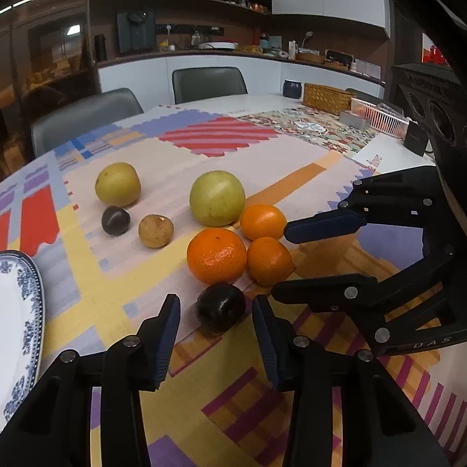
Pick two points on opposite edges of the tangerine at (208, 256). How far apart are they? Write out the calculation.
Real span ≈ 3.8 cm
Edge pixels: (187, 259), (246, 252)
Span in the image = sqrt((246 - 187)^2 + (259 - 252)^2) = 59 px
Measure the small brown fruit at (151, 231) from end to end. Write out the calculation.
Real span ≈ 2.8 cm
Edge pixels: (138, 231), (173, 231)
Span in the image = 173 - 138 = 35 px
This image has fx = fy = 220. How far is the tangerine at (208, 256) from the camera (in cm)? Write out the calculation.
Distance from the camera = focal length * real span / span in the image = 220 * 3.8 / 59 = 14.2 cm
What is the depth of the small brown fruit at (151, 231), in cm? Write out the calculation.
Distance from the camera = focal length * real span / span in the image = 220 * 2.8 / 35 = 17.6 cm
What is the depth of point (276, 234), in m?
0.165
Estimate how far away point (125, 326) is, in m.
0.131
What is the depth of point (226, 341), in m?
0.125
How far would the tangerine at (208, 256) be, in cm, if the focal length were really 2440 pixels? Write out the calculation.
Distance from the camera = focal length * real span / span in the image = 2440 * 3.8 / 59 = 157.2 cm
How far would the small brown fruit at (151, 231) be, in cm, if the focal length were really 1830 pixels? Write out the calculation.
Distance from the camera = focal length * real span / span in the image = 1830 * 2.8 / 35 = 146.4 cm
